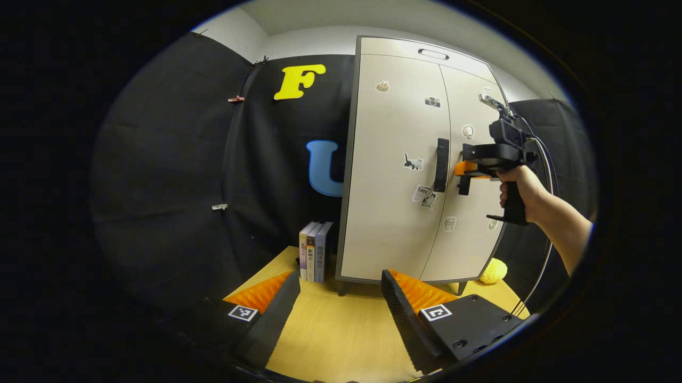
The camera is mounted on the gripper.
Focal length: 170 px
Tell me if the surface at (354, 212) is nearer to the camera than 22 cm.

no

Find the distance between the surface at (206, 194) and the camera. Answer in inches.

Roughly 27.7 in from the viewpoint.

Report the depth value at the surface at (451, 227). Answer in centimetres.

Looks like 39.3 cm.

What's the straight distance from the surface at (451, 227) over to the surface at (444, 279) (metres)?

That's roughly 0.217 m.

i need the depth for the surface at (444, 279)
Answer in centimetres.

I'd say 41.6 cm.

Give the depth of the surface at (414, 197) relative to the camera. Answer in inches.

Maybe 15.9 in.

